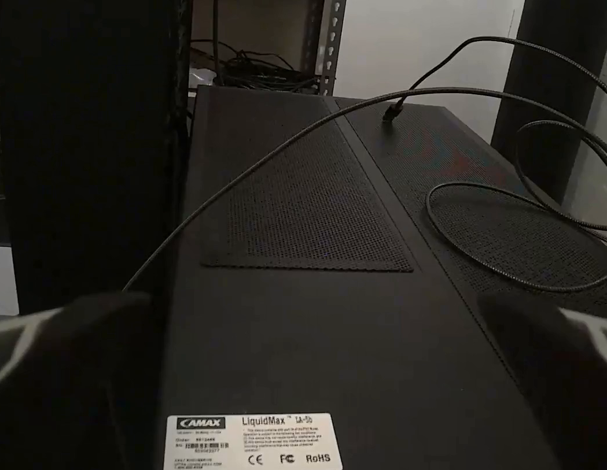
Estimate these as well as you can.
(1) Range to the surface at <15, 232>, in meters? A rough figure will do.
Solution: 0.50 meters
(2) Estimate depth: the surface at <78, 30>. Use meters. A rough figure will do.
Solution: 0.41 meters
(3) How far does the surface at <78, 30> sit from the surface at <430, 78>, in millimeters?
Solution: 1568 millimeters
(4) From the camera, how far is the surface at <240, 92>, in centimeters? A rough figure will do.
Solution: 68 centimeters
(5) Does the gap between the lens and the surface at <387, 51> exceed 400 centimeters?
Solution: no
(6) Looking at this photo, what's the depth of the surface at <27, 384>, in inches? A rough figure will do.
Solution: 3 inches
